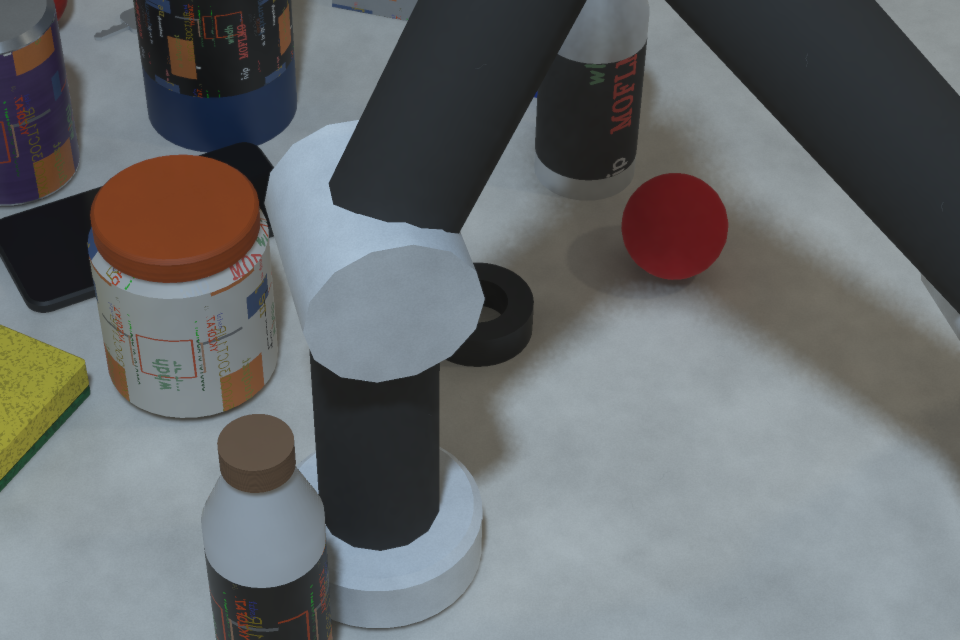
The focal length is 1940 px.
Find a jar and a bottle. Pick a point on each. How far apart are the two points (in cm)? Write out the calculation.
Jar: pixel (183, 285), depth ≈ 90.1 cm
Bottle: pixel (265, 538), depth ≈ 76.6 cm
Gap across the image ≈ 11.5 cm
Depth gap = 90.1 − 76.6 = 13.5 cm
Total distance = √(gap across the image² + depth gap²) = √(11.5² + 13.5²) = 17.7 cm
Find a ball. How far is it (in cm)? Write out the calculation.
Position in the image: (674, 226)
Edge pixels: (651, 273), (698, 178)
Apparent span = √((698 − 651)² + (273 − 178)²) = 106 px
Real span ≈ 5.6 cm
Distance from the camera = focal length × real span / apparent span = 1940 × 5.6 / 106 = 102.5 cm
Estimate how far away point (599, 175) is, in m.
1.08
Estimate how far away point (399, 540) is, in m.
0.86
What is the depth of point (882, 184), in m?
0.70
